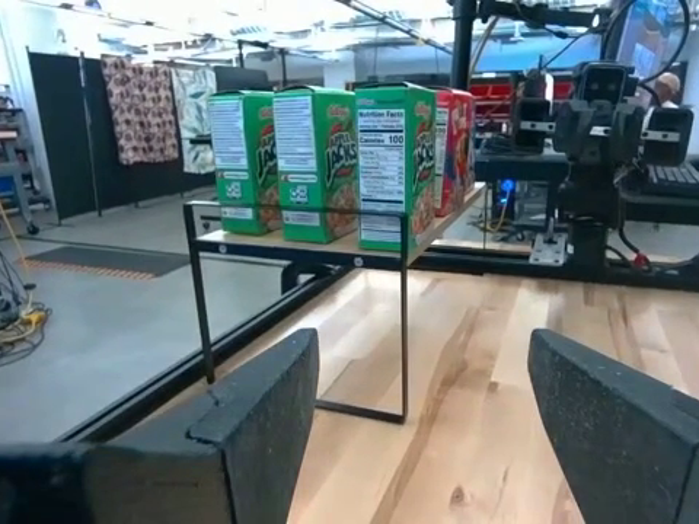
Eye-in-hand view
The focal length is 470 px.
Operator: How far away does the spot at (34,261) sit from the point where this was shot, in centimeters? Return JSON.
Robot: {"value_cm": 392.6}
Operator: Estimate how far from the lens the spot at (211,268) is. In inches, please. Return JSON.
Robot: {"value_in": 140.0}
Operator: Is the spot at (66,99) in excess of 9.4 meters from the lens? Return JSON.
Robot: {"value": false}
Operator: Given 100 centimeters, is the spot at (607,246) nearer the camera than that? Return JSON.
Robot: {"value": true}
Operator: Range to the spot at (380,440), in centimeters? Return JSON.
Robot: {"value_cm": 37.8}
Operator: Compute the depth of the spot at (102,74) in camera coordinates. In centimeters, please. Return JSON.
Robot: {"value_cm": 517.9}
